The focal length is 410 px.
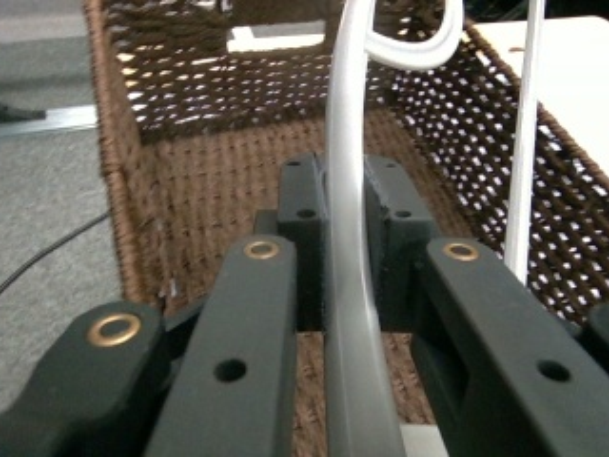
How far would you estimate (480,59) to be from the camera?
0.304m

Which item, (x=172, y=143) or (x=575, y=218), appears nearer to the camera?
(x=575, y=218)

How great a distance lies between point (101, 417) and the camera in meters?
0.049

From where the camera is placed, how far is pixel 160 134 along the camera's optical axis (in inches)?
13.95

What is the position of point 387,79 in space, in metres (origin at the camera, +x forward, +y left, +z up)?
(0.406, -0.082, 0.148)

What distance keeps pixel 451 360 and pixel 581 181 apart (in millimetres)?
225

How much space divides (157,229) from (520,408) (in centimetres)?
25.0

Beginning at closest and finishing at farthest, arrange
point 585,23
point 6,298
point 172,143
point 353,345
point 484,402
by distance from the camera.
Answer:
point 484,402
point 353,345
point 172,143
point 585,23
point 6,298

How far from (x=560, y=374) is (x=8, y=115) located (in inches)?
63.38

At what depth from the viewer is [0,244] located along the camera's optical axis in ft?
3.488

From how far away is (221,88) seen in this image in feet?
1.154

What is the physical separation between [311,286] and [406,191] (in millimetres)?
32

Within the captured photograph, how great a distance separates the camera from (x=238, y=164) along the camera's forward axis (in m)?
0.349

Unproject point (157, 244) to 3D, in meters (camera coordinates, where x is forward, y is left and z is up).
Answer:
(0.247, 0.087, -0.010)

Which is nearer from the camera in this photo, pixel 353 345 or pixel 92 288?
pixel 353 345

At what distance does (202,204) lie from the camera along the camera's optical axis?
12.58 inches

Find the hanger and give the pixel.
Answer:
(351, 286)

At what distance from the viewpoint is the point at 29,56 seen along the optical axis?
153.7cm
